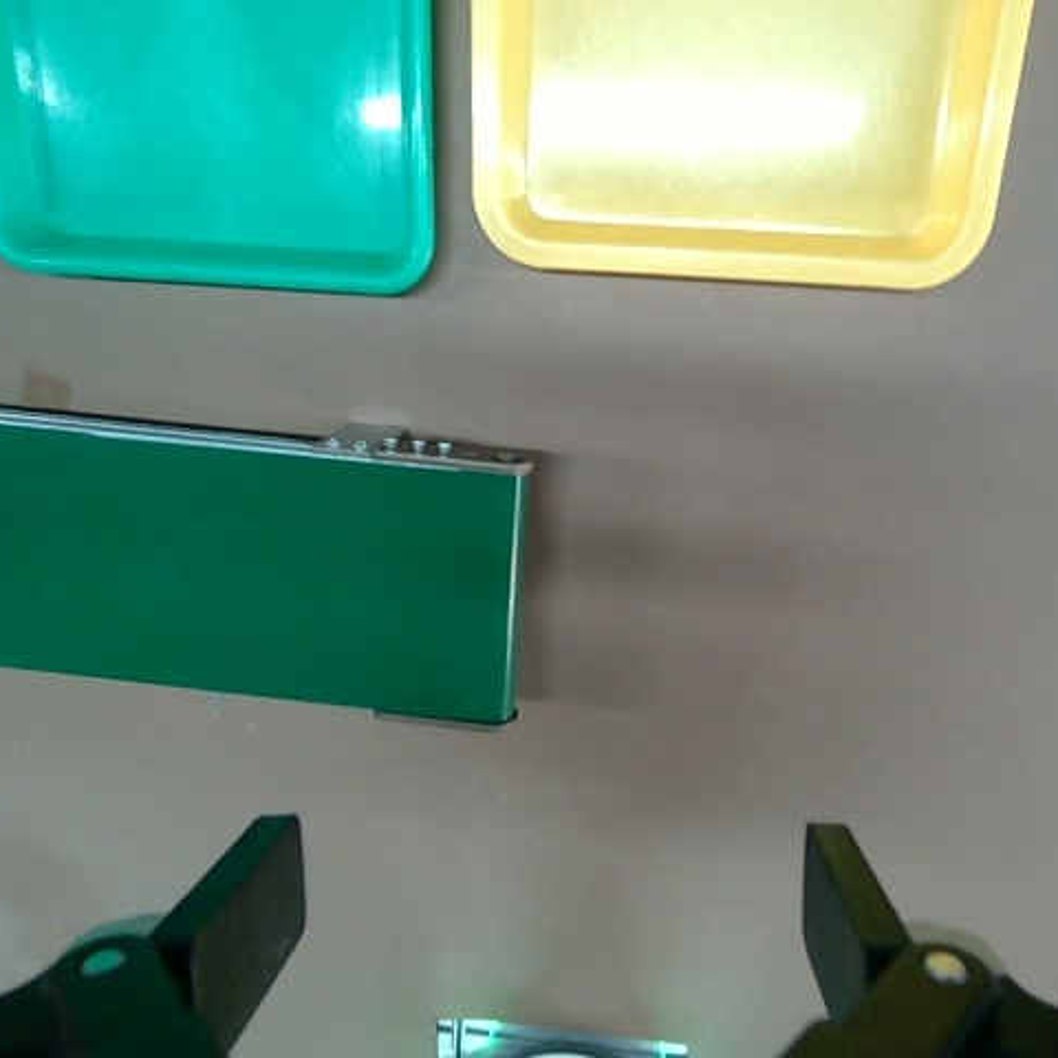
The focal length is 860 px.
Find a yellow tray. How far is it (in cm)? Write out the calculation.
Position in the image: (776, 142)
Opposite edges: (474, 144), (1006, 144)
Size in the image = 1006 − 474 = 532 px
Actual size ≈ 26.4 cm
Distance from the camera = focal length × actual size ÷ size in the image = 860 × 26.4 ÷ 532 = 42.7 cm
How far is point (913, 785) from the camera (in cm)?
56.4
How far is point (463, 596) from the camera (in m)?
0.471
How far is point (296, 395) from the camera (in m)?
0.506
